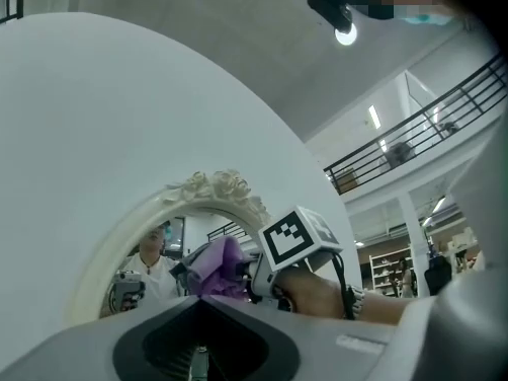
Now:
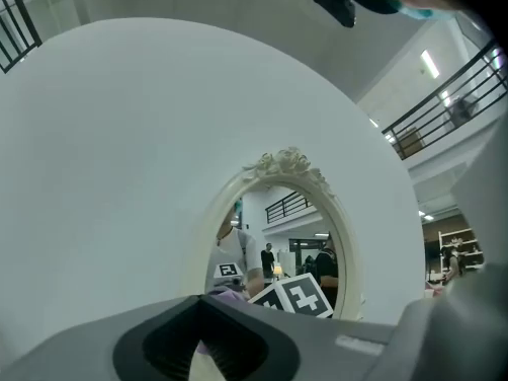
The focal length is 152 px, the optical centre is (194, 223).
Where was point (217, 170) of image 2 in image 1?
[130, 185]
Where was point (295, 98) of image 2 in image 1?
[245, 125]
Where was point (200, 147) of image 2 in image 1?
[116, 153]
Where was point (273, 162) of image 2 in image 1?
[206, 184]
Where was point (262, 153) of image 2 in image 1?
[194, 172]
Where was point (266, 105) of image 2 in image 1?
[211, 124]
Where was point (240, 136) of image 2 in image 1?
[171, 148]
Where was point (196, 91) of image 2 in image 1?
[136, 93]
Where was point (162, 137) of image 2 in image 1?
[73, 134]
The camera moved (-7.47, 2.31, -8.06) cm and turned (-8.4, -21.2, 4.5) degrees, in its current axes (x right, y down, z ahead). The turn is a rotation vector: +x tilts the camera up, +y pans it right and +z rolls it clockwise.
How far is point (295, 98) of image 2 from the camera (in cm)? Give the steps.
Match in image 1: (245, 125)
Lens distortion: too large to triangulate
Depth by eye ≈ 46.9 cm
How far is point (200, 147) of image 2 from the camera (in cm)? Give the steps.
Match in image 1: (116, 153)
Lens distortion: too large to triangulate
Depth by eye ≈ 35.4 cm
